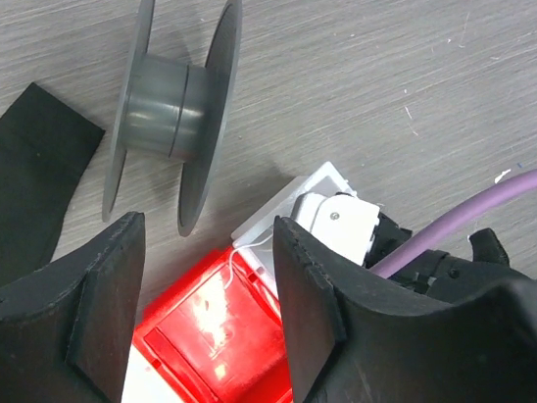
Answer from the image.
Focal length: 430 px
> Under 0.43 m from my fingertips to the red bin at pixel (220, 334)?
Yes
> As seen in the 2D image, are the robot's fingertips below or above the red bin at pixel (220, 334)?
Above
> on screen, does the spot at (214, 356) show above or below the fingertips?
Below
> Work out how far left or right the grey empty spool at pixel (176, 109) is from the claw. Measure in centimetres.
Left 2.5 cm
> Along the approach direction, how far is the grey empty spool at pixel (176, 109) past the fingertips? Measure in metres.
Around 0.153 m
